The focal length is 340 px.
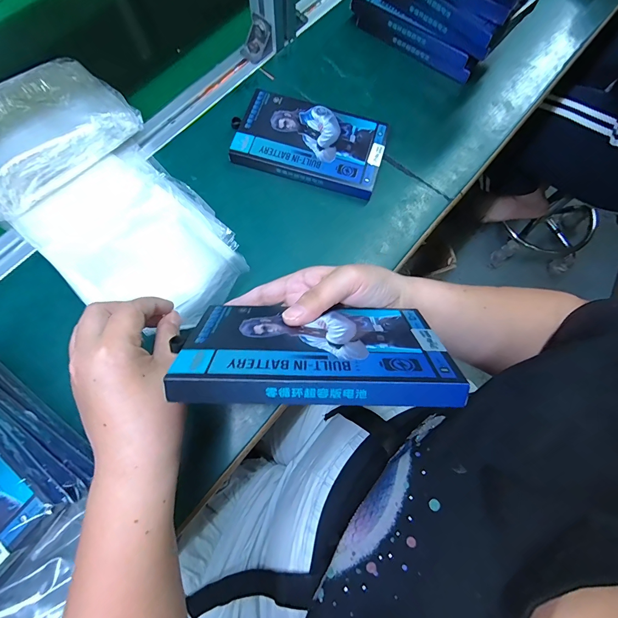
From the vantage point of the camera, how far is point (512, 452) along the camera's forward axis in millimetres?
173

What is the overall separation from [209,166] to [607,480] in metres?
0.418

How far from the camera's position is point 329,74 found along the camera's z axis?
429mm

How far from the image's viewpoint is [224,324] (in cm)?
23.3

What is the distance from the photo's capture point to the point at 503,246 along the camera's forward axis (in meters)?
1.104

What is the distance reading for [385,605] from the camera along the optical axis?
169 millimetres

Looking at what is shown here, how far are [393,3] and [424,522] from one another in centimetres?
55.5

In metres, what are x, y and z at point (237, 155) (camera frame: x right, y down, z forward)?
(-0.080, -0.171, 0.372)

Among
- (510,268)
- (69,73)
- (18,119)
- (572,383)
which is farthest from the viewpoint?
(510,268)

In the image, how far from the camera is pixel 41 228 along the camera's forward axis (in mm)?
336

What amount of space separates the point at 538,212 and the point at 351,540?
1155mm

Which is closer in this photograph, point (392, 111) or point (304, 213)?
point (304, 213)

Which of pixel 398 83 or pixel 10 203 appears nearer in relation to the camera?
pixel 10 203

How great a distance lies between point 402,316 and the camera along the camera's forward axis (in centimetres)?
25.1

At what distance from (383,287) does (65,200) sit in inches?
13.39

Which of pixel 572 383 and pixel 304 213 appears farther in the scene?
pixel 304 213

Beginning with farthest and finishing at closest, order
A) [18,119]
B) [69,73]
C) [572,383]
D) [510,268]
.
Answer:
1. [510,268]
2. [69,73]
3. [18,119]
4. [572,383]

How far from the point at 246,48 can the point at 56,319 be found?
395 mm

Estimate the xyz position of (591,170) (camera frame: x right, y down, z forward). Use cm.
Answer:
(61.8, -30.2, 73.3)

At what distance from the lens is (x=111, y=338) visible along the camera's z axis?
0.207m

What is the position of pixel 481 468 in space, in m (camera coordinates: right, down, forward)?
(0.093, 0.086, 0.181)

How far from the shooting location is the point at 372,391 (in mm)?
182

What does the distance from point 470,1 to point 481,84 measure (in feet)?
0.339
